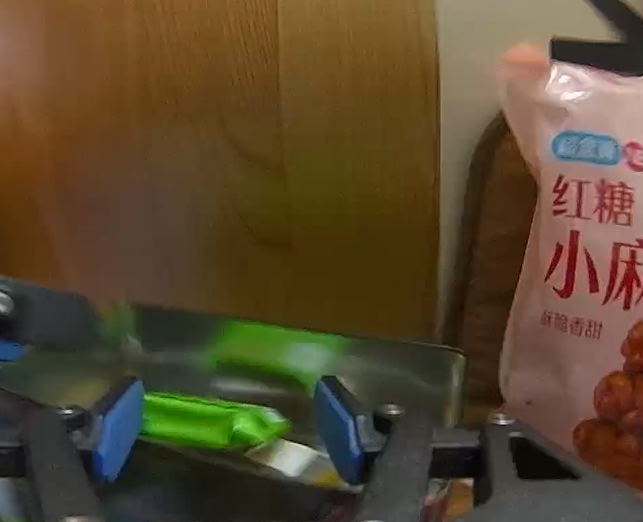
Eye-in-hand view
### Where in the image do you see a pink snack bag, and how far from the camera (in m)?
(641,282), 0.20 m

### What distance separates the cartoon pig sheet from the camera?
Not visible

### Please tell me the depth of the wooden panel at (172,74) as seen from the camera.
0.28 m

